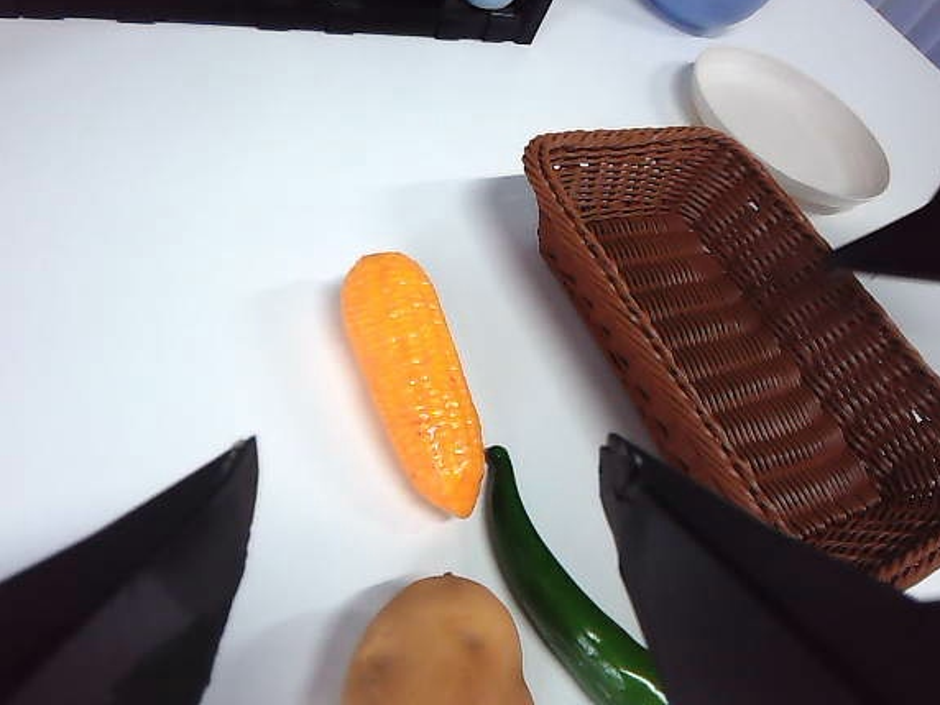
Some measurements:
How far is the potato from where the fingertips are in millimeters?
148 mm.
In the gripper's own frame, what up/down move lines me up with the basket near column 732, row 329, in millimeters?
Down: 102 mm.
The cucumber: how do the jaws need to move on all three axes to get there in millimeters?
Right: 54 mm, down: 152 mm and forward: 140 mm.
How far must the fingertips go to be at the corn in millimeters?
205 mm.
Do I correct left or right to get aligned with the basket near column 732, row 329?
Right.
